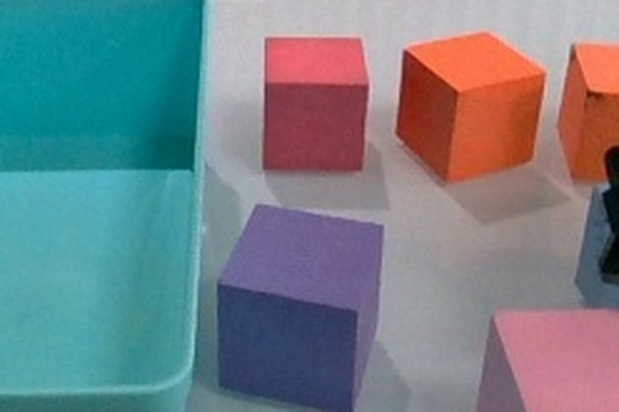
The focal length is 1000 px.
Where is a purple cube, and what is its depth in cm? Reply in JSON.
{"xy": [300, 283], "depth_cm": 40.1}
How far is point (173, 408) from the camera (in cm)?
30.6
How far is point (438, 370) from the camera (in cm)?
44.6
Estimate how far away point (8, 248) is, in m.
0.524
